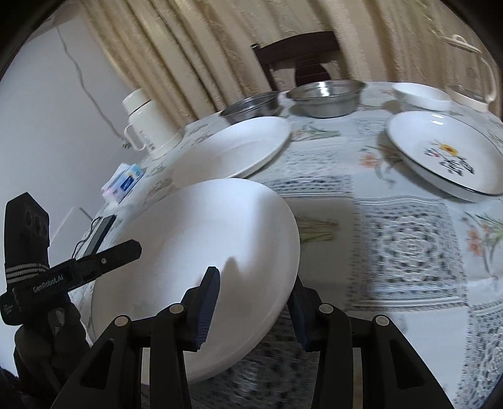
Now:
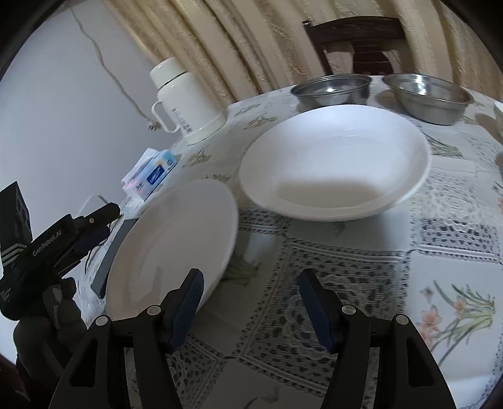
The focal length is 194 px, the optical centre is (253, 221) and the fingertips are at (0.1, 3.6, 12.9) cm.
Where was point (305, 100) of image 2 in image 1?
[226, 120]
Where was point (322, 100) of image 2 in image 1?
[237, 119]
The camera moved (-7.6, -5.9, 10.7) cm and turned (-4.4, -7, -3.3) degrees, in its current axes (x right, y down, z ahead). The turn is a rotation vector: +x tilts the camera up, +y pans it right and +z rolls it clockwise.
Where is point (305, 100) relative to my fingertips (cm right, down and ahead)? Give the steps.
In image 1: (226, 120)
Lens distortion: too large to triangulate
Estimated depth ≈ 24.0 cm
Right of the camera ≈ 7.8 cm
Down from the camera ≈ -18.0 cm
Offset = (right, down, depth) − fingertips = (7.8, -18.0, 24.0) − (0.1, 3.6, 12.9) = (7.7, -21.6, 11.1) cm
Between the fingers? no
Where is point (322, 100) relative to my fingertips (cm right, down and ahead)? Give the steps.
In image 1: (237, 119)
Lens distortion: too large to triangulate
Estimated depth ≈ 22.1 cm
Right of the camera ≈ 9.8 cm
Down from the camera ≈ -16.9 cm
Offset = (right, down, depth) − fingertips = (9.8, -16.9, 22.1) − (0.1, 3.6, 12.9) = (9.7, -20.5, 9.2) cm
Between the fingers? no
